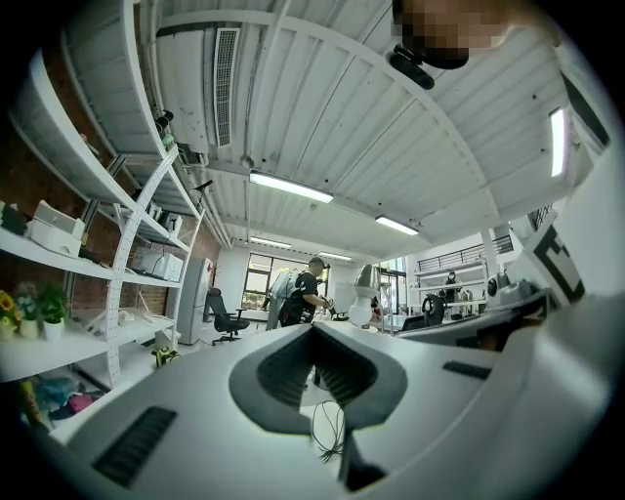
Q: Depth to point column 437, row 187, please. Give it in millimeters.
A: approx. 1942 mm
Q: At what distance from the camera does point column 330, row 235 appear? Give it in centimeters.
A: approx. 425.6 cm
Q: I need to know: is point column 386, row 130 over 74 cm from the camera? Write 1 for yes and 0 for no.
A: 1
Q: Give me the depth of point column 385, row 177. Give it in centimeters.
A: approx. 199.8 cm
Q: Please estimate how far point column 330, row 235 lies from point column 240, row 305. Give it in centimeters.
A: approx. 359.4 cm
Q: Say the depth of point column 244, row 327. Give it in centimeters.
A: approx. 230.8 cm
